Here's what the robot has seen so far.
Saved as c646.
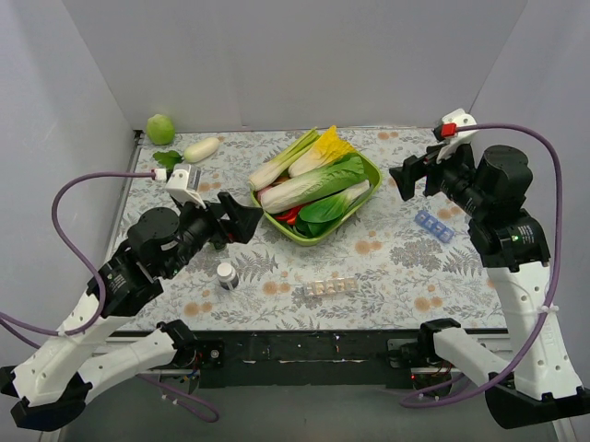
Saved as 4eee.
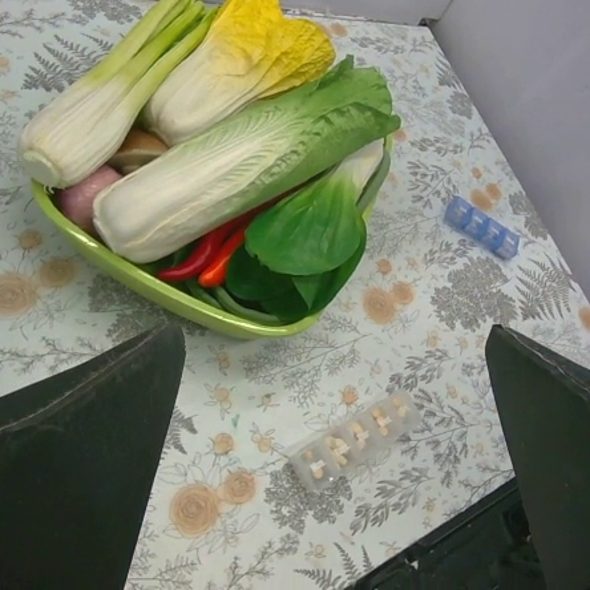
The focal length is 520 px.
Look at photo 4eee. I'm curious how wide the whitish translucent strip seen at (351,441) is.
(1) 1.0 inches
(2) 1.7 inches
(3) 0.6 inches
2
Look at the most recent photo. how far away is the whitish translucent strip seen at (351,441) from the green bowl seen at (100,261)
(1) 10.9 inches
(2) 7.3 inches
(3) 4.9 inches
1
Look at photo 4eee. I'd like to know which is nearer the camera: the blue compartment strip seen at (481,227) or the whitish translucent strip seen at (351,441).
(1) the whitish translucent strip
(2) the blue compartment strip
1
